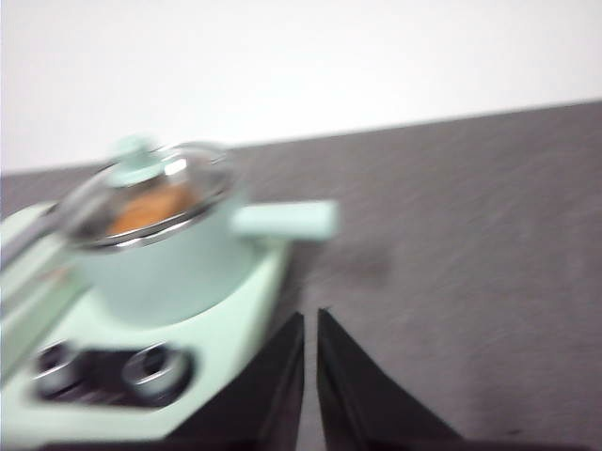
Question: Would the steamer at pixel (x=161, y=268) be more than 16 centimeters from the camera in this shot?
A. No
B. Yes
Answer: B

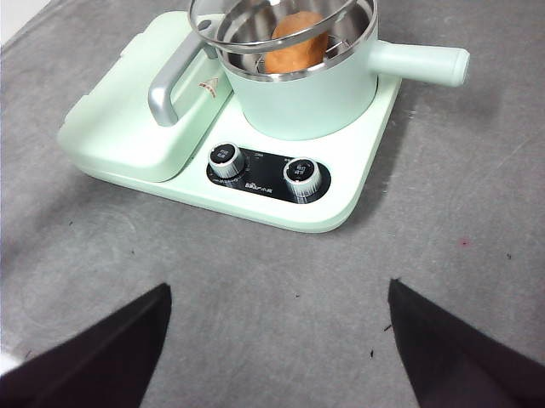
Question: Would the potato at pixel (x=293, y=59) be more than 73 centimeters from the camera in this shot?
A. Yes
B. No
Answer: B

